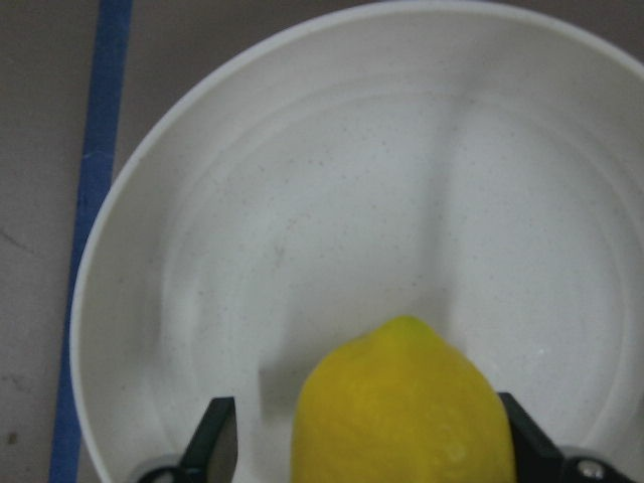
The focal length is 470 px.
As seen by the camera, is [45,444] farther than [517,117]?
Yes

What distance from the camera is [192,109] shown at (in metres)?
0.12

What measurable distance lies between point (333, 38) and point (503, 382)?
0.399 ft

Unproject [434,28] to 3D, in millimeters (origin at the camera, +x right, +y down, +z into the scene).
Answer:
(29, -56, 122)

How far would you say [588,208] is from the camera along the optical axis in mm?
145

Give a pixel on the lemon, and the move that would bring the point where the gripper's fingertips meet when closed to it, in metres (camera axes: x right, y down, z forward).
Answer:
(403, 404), offset (0.007, -0.019, -0.049)

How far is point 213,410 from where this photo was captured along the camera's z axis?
138 mm

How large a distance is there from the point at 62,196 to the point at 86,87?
3.6cm

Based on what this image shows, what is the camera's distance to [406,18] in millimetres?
119

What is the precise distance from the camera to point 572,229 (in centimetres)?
14.7

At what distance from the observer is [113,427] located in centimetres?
13.9

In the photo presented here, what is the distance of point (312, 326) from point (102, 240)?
69 mm

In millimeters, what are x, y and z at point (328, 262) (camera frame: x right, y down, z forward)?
(1, 7, 151)

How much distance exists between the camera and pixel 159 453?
14.9cm

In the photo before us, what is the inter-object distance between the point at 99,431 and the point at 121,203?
6.7cm

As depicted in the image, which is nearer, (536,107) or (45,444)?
(536,107)

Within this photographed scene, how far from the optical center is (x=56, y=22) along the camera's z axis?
0.465ft
